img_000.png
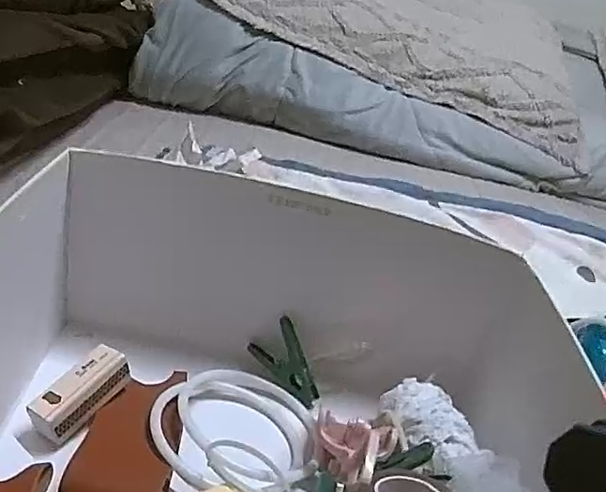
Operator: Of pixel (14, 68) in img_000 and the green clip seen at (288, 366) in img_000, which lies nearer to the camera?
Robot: the green clip seen at (288, 366) in img_000
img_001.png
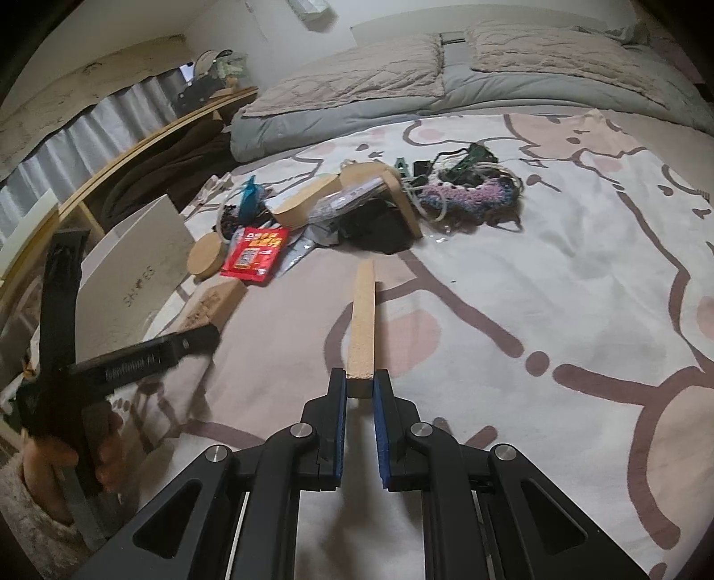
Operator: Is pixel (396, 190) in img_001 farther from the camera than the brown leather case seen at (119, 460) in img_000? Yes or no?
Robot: no
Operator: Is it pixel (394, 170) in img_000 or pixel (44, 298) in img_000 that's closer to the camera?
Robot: pixel (44, 298) in img_000
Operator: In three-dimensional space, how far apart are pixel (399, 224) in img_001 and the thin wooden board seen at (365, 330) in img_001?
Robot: 4.2 inches
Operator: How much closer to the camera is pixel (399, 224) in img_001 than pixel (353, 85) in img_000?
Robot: 25.7 inches
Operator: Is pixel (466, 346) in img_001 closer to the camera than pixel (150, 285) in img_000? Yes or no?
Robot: yes
